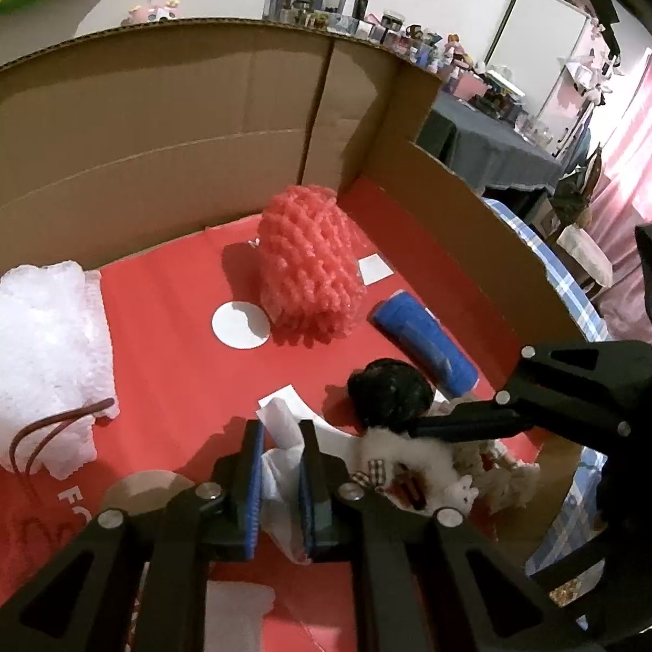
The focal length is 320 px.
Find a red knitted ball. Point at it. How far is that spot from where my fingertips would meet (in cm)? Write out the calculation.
Where the fingertips would meet: pixel (279, 432), depth ≈ 13.1 cm
Red knitted ball: pixel (312, 288), depth ≈ 14.6 cm
Ahead = object depth - fingertip depth = 14.6 - 13.1 = 1.5 cm
Right of the fingertips ≈ 1.5 cm
Down from the fingertips ≈ -6.2 cm
Straight-line distance = √(ahead² + right² + down²) = √(1.5² + 1.5² + (-6.2)²) = 6.6 cm
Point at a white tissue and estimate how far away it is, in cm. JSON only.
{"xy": [27, 352], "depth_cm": 8.4}
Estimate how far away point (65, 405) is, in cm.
9.2
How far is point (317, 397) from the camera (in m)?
0.16
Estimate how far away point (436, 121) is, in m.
0.48
